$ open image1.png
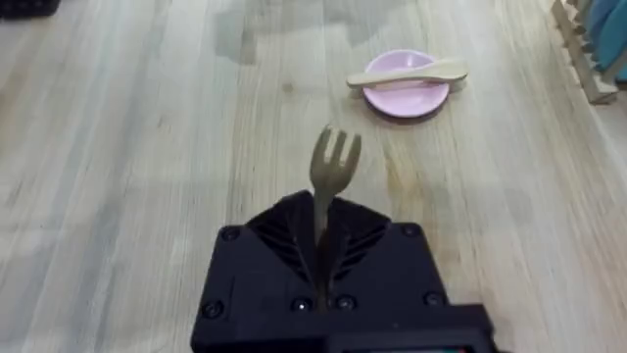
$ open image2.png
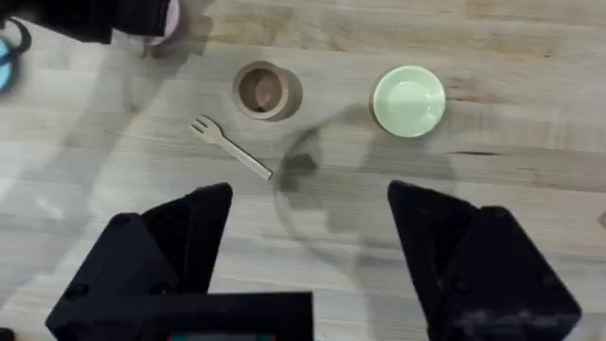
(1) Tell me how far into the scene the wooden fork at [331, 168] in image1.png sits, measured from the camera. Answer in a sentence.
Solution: Measured from the camera, the wooden fork at [331, 168] in image1.png is 19.7 centimetres away.
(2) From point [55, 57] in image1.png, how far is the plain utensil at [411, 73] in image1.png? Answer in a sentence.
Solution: The 3D distance between point [55, 57] in image1.png and the plain utensil at [411, 73] in image1.png comes to 39.7 centimetres.
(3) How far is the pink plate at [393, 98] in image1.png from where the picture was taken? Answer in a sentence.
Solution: The distance from the camera to the pink plate at [393, 98] in image1.png comes out to 32.8 centimetres.
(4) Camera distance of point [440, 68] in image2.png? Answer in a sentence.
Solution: From where the picture was taken, point [440, 68] in image2.png is about 39.4 centimetres away.
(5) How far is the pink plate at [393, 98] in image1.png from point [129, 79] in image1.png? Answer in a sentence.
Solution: distance from the pink plate at [393, 98] in image1.png to point [129, 79] in image1.png is roughly 27.7 centimetres
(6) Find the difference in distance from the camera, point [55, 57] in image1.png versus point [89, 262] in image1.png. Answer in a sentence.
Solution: Depth-wise, point [55, 57] in image1.png exceeds point [89, 262] in image1.png by 11.4 centimetres.
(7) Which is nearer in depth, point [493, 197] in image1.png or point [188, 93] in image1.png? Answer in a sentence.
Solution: Point [493, 197] in image1.png and point [188, 93] in image1.png differ in depth, and the closer of them is point [493, 197] in image1.png.
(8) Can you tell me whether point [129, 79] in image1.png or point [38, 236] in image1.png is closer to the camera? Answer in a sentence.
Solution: For point [129, 79] in image1.png versus point [38, 236] in image1.png, closer to the camera is point [38, 236] in image1.png.
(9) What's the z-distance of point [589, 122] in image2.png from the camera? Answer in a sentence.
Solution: The estimated depth of point [589, 122] in image2.png from the camera is 39.1 centimetres.
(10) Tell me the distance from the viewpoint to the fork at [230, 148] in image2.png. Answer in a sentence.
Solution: The range from the camera to the fork at [230, 148] in image2.png is 41.2 centimetres.
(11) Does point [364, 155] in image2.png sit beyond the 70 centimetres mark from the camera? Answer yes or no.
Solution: No
